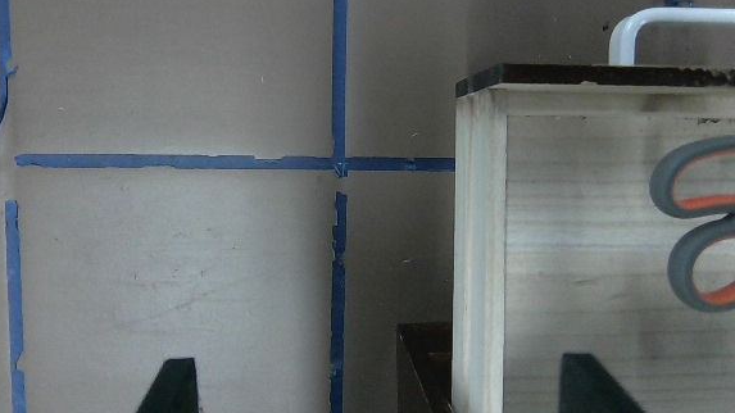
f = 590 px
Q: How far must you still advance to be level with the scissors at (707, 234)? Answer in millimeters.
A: 173
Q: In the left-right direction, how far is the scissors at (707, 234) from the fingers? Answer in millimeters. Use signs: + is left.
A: -198
